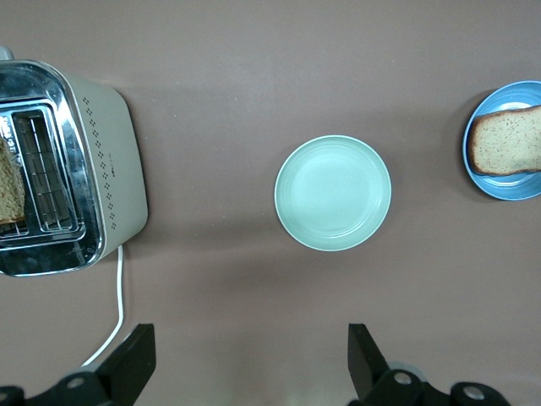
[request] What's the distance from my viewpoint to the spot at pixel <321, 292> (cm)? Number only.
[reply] 61.1
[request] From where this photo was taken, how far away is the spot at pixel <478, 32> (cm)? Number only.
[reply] 53.5
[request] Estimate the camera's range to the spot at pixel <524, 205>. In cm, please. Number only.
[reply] 59.2
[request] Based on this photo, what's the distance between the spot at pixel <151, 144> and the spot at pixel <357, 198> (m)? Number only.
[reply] 0.366
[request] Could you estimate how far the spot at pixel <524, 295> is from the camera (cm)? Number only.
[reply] 62.6
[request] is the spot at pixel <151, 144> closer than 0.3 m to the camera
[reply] no
